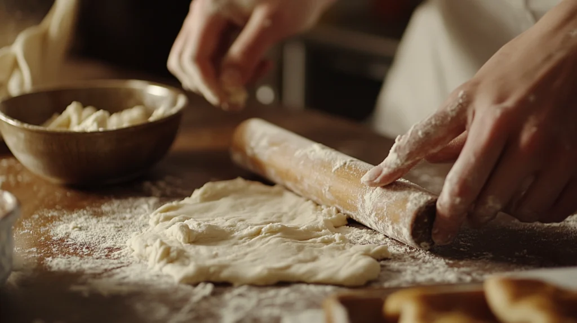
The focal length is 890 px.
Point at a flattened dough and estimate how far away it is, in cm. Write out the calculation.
Location: (254, 238)
Opposite edges: (134, 236), (388, 252)
Size in the image = √((388 − 134)² + (252 − 236)²) = 255 px
Physical size ≈ 17.0 cm
Depth = focal length × physical size ÷ size in the image = 890 × 17.0 ÷ 255 = 59.3 cm
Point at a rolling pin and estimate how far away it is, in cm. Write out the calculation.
Location: (334, 180)
Opposite edges: (234, 134), (431, 227)
Size in the image = √((431 − 234)² + (227 − 134)²) = 218 px
Physical size ≈ 16.0 cm
Depth = focal length × physical size ÷ size in the image = 890 × 16.0 ÷ 218 = 65.3 cm
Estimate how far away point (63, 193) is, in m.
0.706
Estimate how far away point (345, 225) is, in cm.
64.1
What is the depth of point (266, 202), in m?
0.679
